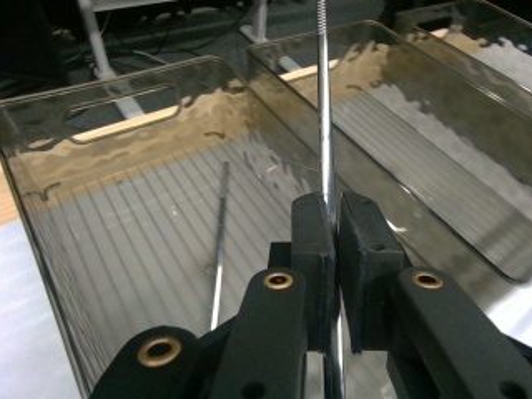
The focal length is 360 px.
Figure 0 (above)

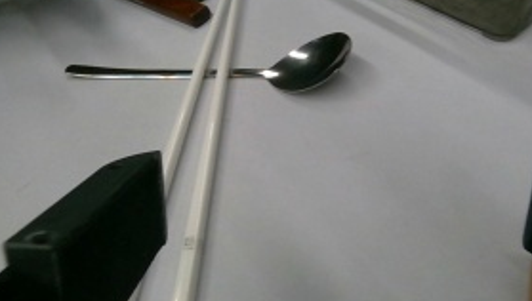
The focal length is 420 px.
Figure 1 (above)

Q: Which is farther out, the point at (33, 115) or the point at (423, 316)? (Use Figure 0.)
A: the point at (33, 115)
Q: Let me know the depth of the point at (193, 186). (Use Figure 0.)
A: roughly 29.5 cm
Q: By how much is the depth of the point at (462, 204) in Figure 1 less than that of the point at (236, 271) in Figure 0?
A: 9.2 cm
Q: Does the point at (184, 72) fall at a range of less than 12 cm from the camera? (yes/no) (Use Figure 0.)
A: no
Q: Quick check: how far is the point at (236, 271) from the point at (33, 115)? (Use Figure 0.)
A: roughly 16.8 cm
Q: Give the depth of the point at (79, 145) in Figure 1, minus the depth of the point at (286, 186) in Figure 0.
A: -3.7 cm
